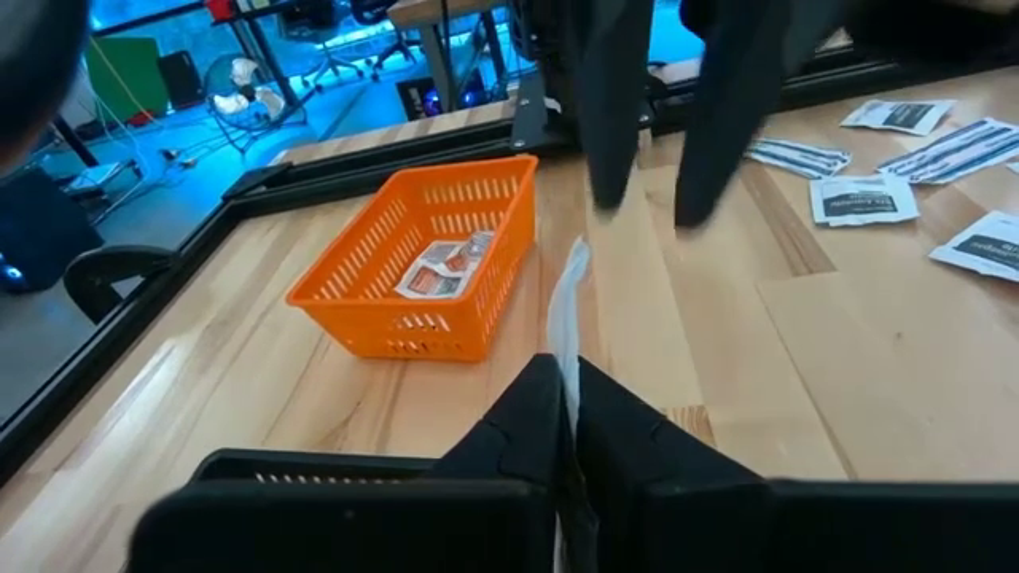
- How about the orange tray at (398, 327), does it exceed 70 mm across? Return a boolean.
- true
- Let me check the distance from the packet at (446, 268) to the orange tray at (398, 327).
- ~88 mm
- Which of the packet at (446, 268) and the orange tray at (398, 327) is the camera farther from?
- the packet
